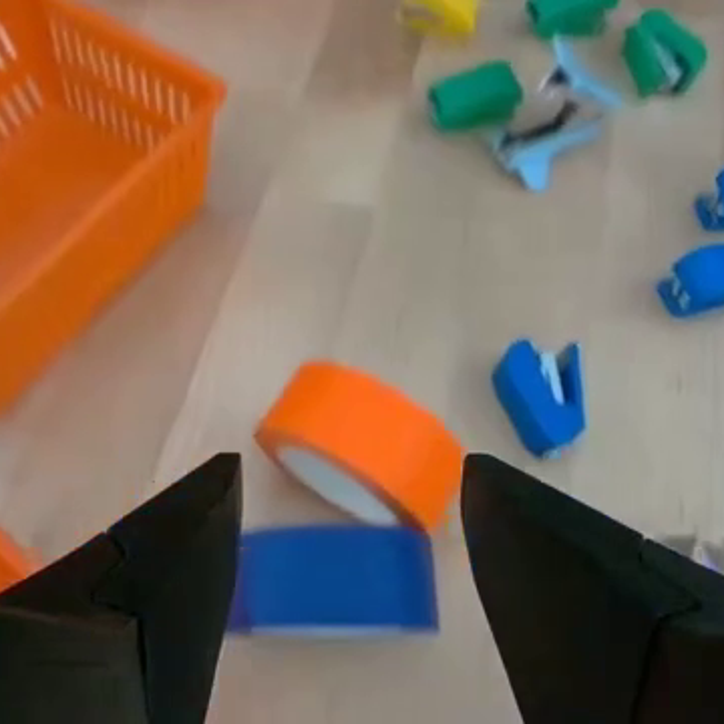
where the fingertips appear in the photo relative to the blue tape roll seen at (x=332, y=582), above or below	above
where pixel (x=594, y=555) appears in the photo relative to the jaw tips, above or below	below
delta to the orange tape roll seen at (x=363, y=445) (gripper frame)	right by 0.9cm, then down by 2.2cm, then forward by 5.7cm
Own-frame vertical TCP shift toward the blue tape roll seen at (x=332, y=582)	down
